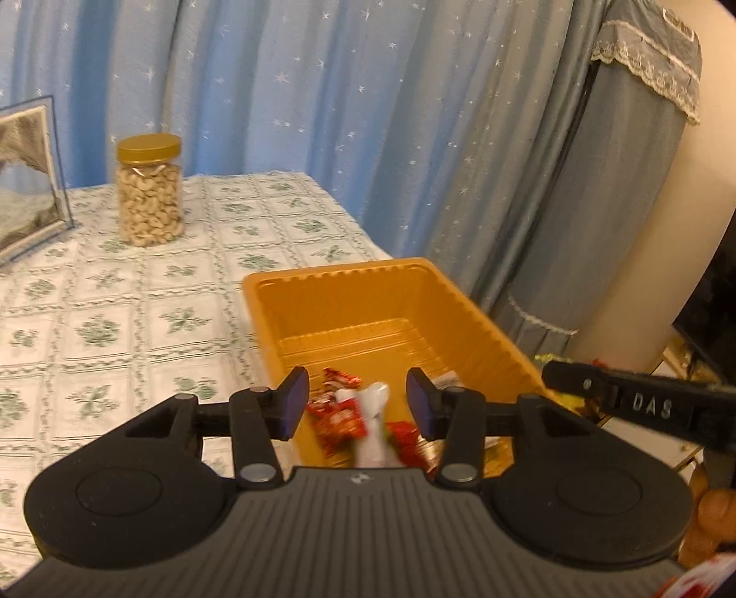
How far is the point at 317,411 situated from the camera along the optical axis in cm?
26.4

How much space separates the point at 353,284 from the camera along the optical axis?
351 millimetres

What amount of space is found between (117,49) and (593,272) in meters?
1.467

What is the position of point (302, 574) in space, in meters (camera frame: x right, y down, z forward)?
(-0.008, 0.040, 0.036)

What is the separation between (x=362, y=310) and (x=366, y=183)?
2.202 feet

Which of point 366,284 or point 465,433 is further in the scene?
point 366,284

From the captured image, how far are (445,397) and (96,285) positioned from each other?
0.408 metres

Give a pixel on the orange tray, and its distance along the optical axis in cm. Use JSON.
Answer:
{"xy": [350, 295], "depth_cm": 35.4}

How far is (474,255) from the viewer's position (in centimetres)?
126.2

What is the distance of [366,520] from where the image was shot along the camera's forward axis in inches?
1.89

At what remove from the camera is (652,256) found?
3.324 feet

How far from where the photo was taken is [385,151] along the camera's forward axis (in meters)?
0.896

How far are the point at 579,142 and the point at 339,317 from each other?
42.13 inches

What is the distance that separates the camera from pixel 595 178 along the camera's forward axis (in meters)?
0.864

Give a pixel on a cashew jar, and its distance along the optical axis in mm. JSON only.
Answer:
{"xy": [148, 196], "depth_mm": 378}

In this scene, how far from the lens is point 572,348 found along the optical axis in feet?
4.551

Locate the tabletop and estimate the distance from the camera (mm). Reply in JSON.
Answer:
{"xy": [138, 295], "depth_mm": 332}

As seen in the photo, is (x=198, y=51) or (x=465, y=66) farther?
(x=465, y=66)

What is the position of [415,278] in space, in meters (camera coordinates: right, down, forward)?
(0.063, -0.014, 0.383)

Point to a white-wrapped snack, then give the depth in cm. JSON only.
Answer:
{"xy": [375, 428], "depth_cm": 24.6}

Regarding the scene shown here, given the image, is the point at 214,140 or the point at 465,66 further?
the point at 465,66
